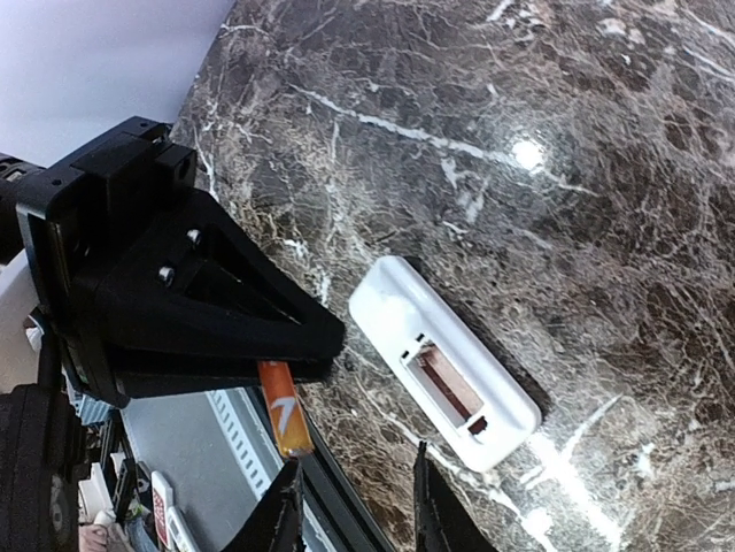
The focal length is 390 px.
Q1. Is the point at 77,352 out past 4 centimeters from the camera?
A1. yes

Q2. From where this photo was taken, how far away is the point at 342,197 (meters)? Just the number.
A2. 0.278

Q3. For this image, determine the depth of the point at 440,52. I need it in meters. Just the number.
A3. 0.226

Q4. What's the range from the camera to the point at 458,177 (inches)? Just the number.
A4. 8.5

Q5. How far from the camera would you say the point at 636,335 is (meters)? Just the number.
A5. 0.148

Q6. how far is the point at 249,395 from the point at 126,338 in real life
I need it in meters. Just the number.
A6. 0.259

